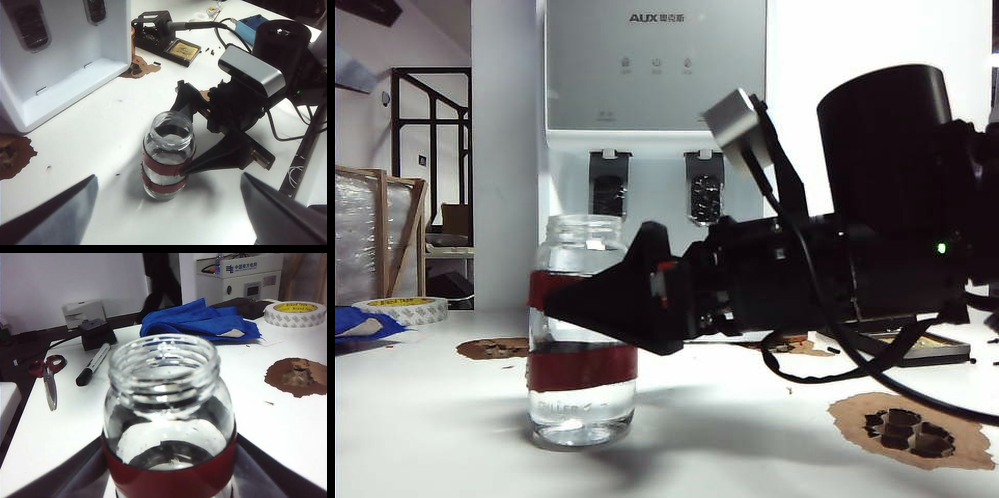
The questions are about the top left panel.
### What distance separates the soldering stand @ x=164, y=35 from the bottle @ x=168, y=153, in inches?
It's about 13.8in.

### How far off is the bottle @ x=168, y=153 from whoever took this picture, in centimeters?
Somewhere near 24.0cm.

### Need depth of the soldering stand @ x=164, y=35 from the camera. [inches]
Estimated at 20.0in.

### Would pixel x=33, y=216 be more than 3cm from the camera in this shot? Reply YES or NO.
YES

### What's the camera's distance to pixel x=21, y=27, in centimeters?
28.0cm.

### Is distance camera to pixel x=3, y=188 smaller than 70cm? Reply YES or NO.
YES

